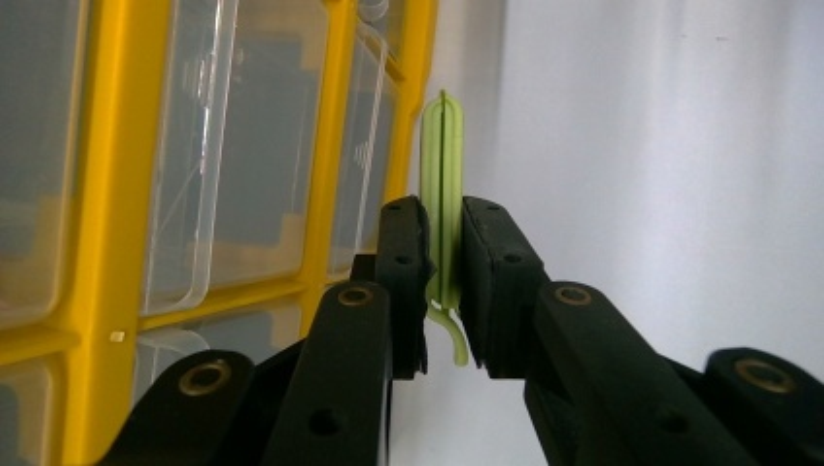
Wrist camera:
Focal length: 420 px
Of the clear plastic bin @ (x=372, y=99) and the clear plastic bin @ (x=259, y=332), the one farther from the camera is the clear plastic bin @ (x=372, y=99).
